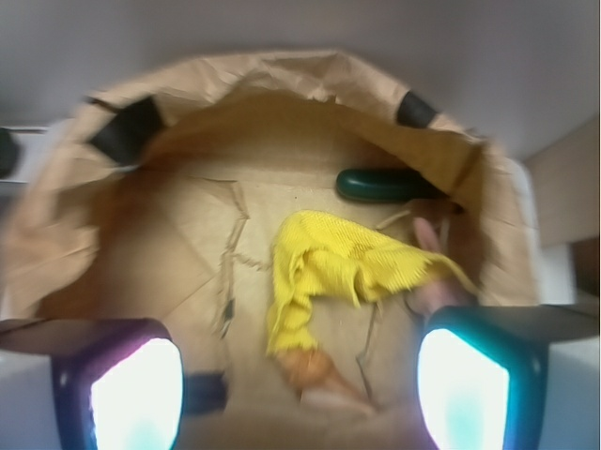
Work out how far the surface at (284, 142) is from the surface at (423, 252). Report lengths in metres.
0.118
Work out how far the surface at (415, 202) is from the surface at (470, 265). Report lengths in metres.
0.071
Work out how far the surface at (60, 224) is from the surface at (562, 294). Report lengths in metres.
0.337
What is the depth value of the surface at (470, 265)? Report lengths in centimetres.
16.1
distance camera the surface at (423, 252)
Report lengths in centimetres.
18.4
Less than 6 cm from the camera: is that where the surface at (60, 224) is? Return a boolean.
False
